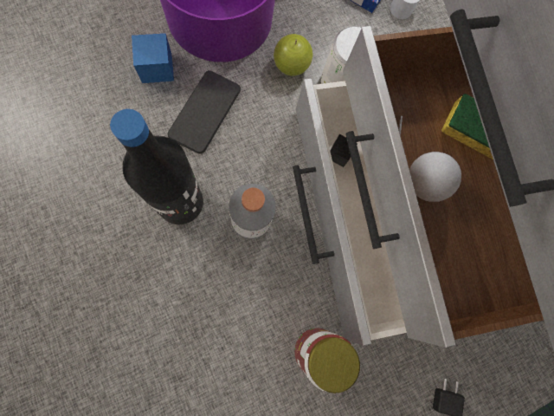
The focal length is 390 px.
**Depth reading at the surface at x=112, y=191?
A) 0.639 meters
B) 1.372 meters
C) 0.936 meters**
A

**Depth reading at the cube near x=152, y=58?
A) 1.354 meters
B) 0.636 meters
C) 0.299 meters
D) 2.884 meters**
B

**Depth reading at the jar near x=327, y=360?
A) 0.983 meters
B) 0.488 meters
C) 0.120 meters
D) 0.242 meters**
B

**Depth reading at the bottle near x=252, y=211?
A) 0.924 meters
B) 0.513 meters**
B

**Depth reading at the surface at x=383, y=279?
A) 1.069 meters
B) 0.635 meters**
B

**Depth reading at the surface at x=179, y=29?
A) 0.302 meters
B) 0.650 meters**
B

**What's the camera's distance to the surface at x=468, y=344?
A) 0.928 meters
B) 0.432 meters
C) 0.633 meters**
C

